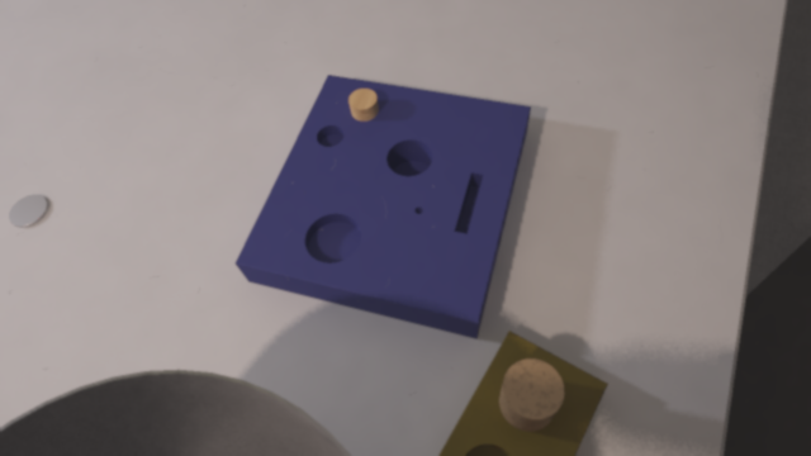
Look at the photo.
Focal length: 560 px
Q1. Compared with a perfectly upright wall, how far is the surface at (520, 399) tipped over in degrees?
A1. 90°

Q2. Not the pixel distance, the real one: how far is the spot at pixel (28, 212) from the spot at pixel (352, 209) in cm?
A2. 19.4 cm

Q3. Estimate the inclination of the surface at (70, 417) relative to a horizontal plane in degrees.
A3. 89°

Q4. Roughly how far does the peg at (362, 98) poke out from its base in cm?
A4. 0.9 cm

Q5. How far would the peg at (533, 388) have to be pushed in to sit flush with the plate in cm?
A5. 2.2 cm

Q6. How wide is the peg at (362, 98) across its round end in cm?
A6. 1.5 cm

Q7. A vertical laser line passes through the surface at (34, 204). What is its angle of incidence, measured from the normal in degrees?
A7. 0°

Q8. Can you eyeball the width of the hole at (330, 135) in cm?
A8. 1.5 cm

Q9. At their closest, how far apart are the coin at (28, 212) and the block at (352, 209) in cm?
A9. 13.4 cm

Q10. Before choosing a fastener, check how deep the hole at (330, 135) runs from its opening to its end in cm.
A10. 0.8 cm

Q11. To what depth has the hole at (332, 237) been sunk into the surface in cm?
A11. 0.8 cm

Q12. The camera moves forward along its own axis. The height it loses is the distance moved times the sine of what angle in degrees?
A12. 59°

